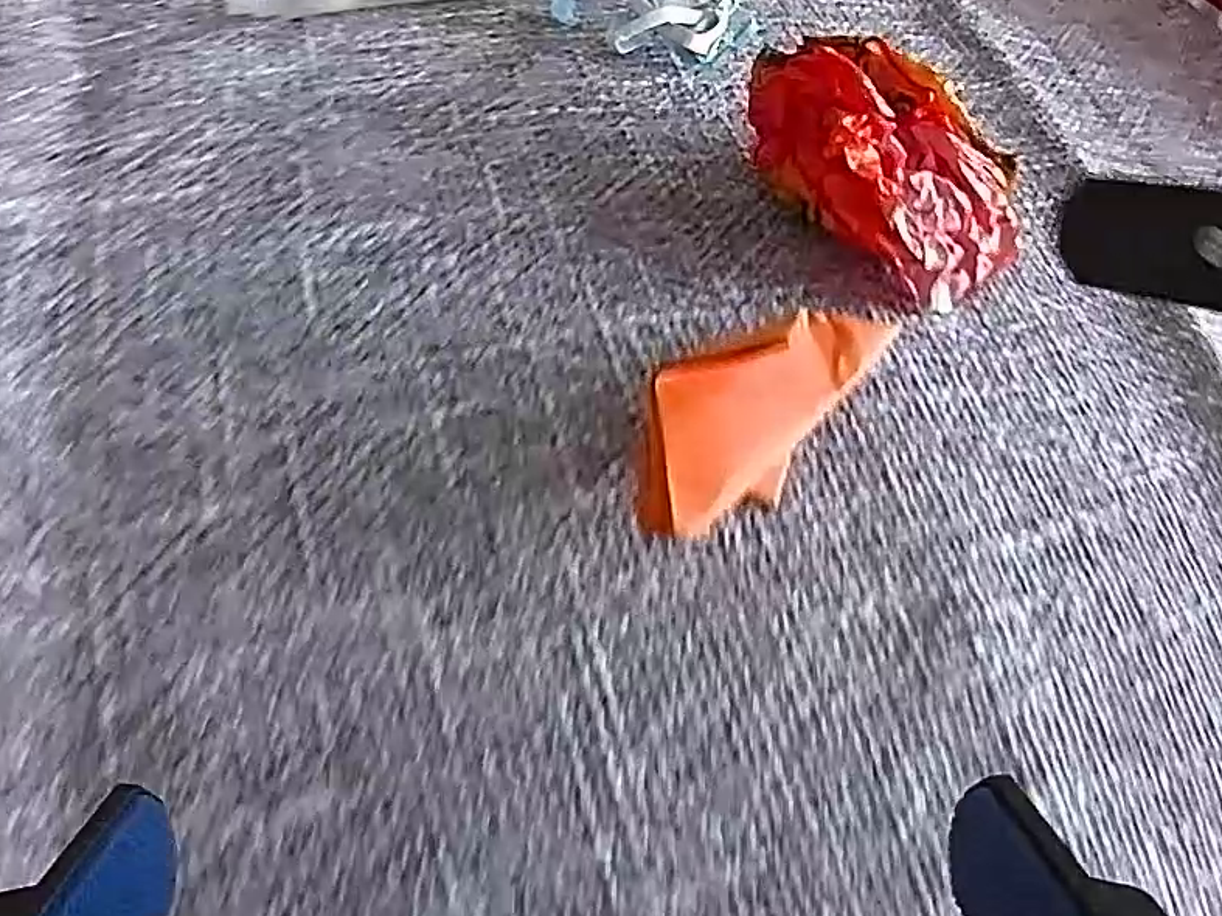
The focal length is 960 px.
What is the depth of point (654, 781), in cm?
15.1
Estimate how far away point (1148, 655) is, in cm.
17.6
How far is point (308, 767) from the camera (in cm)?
14.3
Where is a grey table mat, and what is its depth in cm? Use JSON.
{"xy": [101, 454], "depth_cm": 16.1}
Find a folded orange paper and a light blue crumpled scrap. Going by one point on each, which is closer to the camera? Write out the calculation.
Folded orange paper: pixel (747, 421), depth ≈ 16.2 cm
Light blue crumpled scrap: pixel (677, 3), depth ≈ 22.8 cm
Compare the depths: 16.2 < 22.8
Closer to the camera: folded orange paper
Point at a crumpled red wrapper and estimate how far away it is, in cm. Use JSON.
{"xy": [887, 168], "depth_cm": 19.1}
